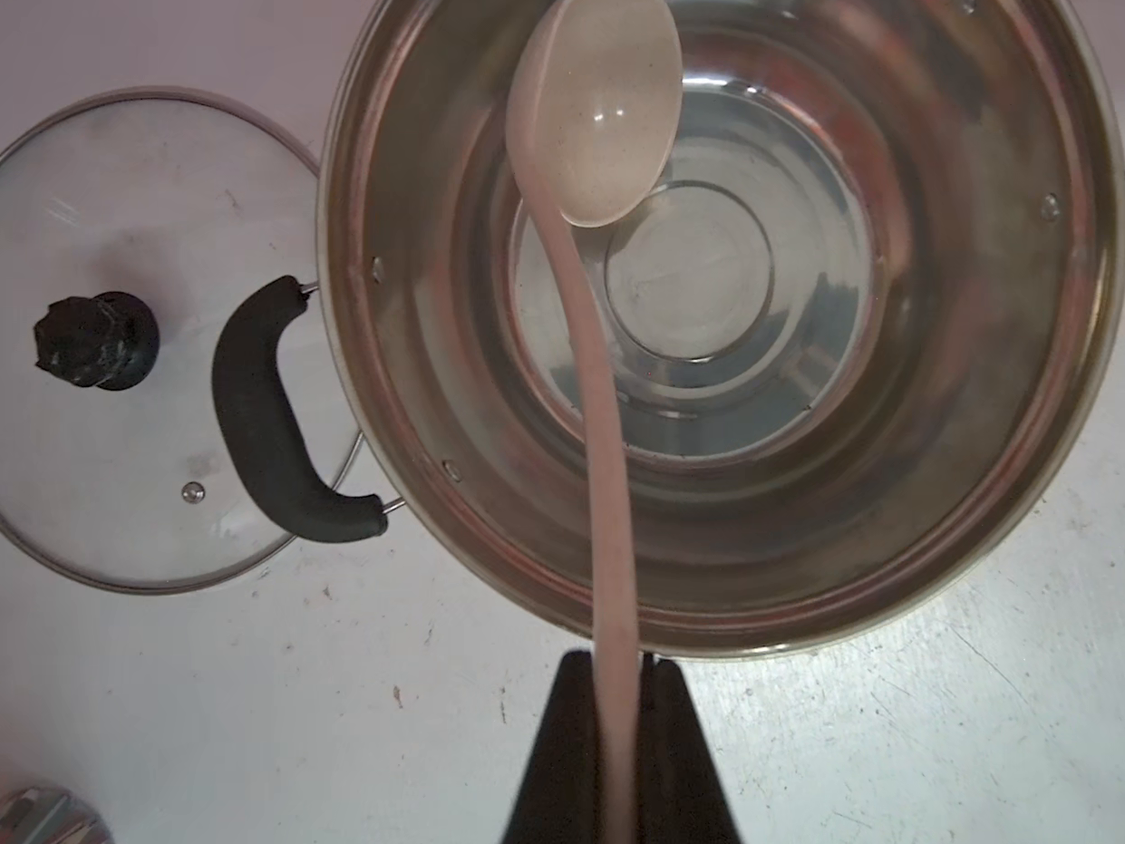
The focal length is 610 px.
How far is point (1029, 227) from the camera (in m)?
0.224
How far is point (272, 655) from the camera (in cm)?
32.6
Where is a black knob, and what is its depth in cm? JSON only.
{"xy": [99, 337], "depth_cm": 27.7}
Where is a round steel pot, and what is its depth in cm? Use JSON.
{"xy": [860, 280], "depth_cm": 31.6}
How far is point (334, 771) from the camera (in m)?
0.325
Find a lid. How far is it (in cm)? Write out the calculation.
Location: (141, 212)
Endpoints: (94, 584), (138, 92)
Apparent size = sqrt((138 - 94)**2 + (584 - 92)**2) = 494 px
Actual size ~ 24.8 cm
Depth = focal length * actual size / apparent size = 610 * 24.8 / 494 = 30.6 cm
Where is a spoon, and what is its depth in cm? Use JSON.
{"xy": [595, 102], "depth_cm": 24.2}
